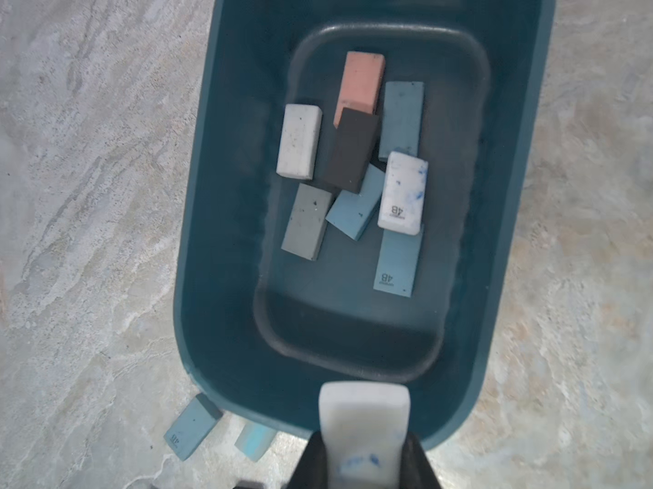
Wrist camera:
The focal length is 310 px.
When the grey-blue eraser at (351, 212) is moved to the teal storage box at (283, 322), is the motion up or down in the image?
Down.

How far should the white eraser at (302, 120) move left/right, up/down and forward/back, in the camera's frame, to reach where the teal storage box at (283, 322) is? Report lengths in inches.
Left by 0.6 inches, down by 5.1 inches and forward by 0.5 inches.

Is a finger opening of 0.46 inches wide enough for the white eraser at (302, 120)? (yes/no)
No.

